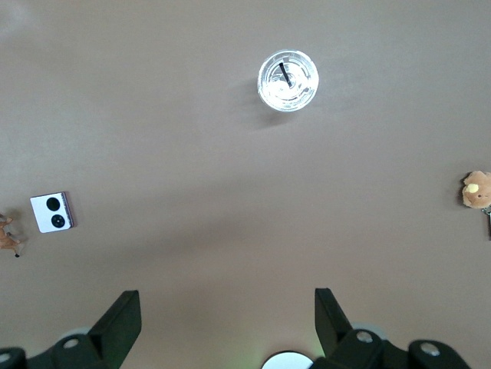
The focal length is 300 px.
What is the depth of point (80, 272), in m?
0.706
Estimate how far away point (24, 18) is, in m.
0.606
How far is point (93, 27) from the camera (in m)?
0.604
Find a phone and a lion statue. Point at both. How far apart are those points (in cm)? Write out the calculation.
Phone: at (51, 212), depth ≈ 66.3 cm
Lion statue: at (4, 237), depth ≈ 67.4 cm
Gap across the image ≈ 13.0 cm
Depth gap = 67.4 - 66.3 = 1.1 cm
Total distance = √(gap across the image² + depth gap²) = √(13.0² + 1.1²) = 13.0 cm
